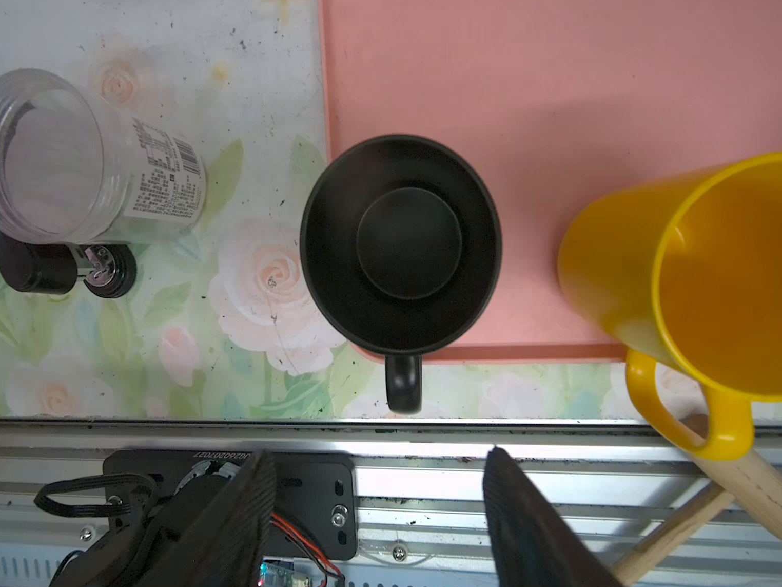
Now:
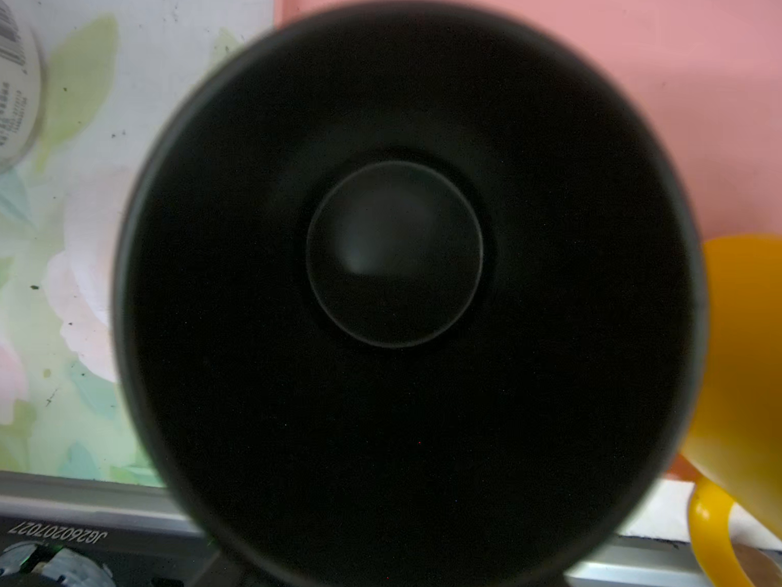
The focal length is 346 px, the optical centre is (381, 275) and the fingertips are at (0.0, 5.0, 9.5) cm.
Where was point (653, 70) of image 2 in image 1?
[545, 106]
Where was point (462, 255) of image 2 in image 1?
[449, 234]
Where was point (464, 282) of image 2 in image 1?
[452, 251]
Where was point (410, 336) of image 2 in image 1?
[427, 290]
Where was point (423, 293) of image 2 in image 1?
[428, 260]
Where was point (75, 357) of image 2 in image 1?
[227, 337]
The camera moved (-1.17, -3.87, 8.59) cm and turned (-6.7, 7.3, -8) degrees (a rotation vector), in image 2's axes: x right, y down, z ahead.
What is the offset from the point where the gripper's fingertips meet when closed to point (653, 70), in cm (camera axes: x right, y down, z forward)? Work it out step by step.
Match in image 1: (545, 106)
Lens distortion: small
Without the rotation = (545, 106) rotated by (6.7, -7.3, 8) degrees = (526, 86)
Parallax in x = 526 - 653 = -127 px
Pixels from centre = 526 - 381 = 145 px
Depth = (focal length × move right - pixels from centre × move ahead) / parallax = (346 × (-1.17) - 145 × 8.59) / (-127) = (-404.82 - 1245.55) / (-127) = -1650.37 / (-127) = 13.0 cm
Right of the camera ≈ 10.3 cm
Down from the camera ≈ -7.2 cm
From the fingertips = (right, down, depth) - fingertips = (10.3, -7.2, 13.0) - (0.0, 5.0, 9.5) = (10.3, -12.2, 3.5) cm
Between the fingers? no
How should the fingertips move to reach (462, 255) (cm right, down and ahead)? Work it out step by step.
Match in image 1: (449, 234)
Lens distortion: small
Without the rotation = (449, 234) rotated by (6.7, -7.3, 8) degrees = (413, 200)
Parallax in y = 200 - 255 = -55 px
Pixels from centre = 200 - 275 = -75 px
Depth = (focal length × move down - pixels from centre × move ahead) / parallax = (346 × (-3.87) - (-75) × 8.59) / (-55) = (-1339.02 - (-644.25)) / (-55) = -694.77 / (-55) = 12.6 cm
Right of the camera = (x - centre x) × depth / focal length = (462 - 381) × 12.6 / 346 = 2.9 cm
Down from the camera = (y - centre y) × depth / focal length = (255 - 275) × 12.6 / 346 = -0.7 cm
From the fingertips = (right, down, depth) - fingertips = (2.9, -0.7, 12.6) - (0.0, 5.0, 9.5) = (2.9, -5.7, 3.1) cm
Between the fingers? no
